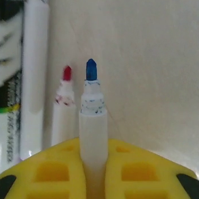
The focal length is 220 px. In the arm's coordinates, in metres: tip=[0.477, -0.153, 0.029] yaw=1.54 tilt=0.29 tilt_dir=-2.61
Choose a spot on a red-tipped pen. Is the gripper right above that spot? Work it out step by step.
Red-tipped pen: pixel (64, 108)
Going straight down, the gripper lands at: (95, 150)
Offset right in the picture ≈ -0.013 m
Offset up in the picture ≈ 0.019 m
Picture right, in the arm's axes = (cos(yaw), sin(yaw)) = (cos(1.54), sin(1.54)) = (0.031, 1.000)
Picture up, in the arm's axes = (-sin(yaw), cos(yaw)) = (-1.000, 0.031)
Move = offset right × picture right + offset up × picture up = -0.013 × (0.031, 1.000) + 0.019 × (-1.000, 0.031) = (-0.019, -0.012) m
New position = tip + move = (0.477, -0.153) + (-0.019, -0.012) = (0.458, -0.165) m
Length of the move = √((-0.019)² + (-0.012)²) = 0.022 m
Lined up (within 0.02 m)? 0.022 ≥ 0.02, so no
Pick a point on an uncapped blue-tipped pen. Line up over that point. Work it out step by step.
Uncapped blue-tipped pen: pixel (91, 100)
Going straight down, the gripper lands at: (95, 150)
Offset right in the picture ≈ 0.002 m
Offset up in the picture ≈ 0.030 m
Picture right, in the arm's axes = (cos(yaw), sin(yaw)) = (cos(1.54), sin(1.54)) = (0.031, 1.000)
Picture up, in the arm's axes = (-sin(yaw), cos(yaw)) = (-1.000, 0.031)
Move = offset right × picture right + offset up × picture up = 0.002 × (0.031, 1.000) + 0.030 × (-1.000, 0.031) = (-0.030, 0.003) m
New position = tip + move = (0.477, -0.153) + (-0.030, 0.003) = (0.447, -0.150) m
Length of the move = √((-0.030)² + 0.003²) = 0.030 m
Lined up before the move (within 0.02 m)? 0.030 ≥ 0.02, so no
